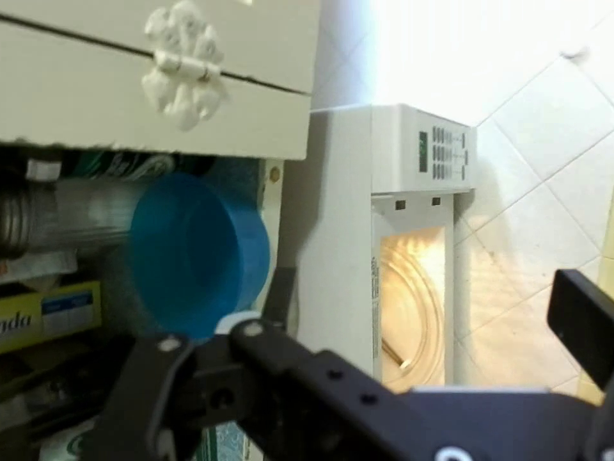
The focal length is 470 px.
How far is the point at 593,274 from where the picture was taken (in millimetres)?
545

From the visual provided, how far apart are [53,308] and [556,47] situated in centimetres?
61.8

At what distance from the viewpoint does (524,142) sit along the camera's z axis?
0.577 metres

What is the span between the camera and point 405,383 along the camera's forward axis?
655 mm

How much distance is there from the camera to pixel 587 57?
53.0 centimetres

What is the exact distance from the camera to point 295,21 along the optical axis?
0.318m

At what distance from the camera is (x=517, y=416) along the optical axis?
0.086 m

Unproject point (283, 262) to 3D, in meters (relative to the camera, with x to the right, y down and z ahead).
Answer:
(-0.024, 0.033, 0.478)

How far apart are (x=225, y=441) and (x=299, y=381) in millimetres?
359

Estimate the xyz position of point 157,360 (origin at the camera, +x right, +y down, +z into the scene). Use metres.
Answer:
(-0.032, 0.028, 0.103)

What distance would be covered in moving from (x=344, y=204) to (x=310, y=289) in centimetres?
9.2

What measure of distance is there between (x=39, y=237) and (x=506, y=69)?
544 mm

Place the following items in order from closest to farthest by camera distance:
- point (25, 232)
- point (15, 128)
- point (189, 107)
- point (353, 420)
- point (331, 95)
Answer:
point (353, 420) → point (15, 128) → point (189, 107) → point (25, 232) → point (331, 95)

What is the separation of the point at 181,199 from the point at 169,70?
14.4 cm

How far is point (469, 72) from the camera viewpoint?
61.1 centimetres

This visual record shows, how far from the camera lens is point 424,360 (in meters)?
0.636

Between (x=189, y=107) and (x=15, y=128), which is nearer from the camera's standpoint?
(x=15, y=128)

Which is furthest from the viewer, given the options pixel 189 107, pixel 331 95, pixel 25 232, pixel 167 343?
pixel 331 95

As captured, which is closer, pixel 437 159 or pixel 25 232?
pixel 25 232

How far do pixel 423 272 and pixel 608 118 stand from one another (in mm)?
281

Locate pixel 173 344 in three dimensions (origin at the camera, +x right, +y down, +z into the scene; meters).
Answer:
(-0.030, 0.026, 0.108)

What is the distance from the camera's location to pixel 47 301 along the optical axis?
448 mm
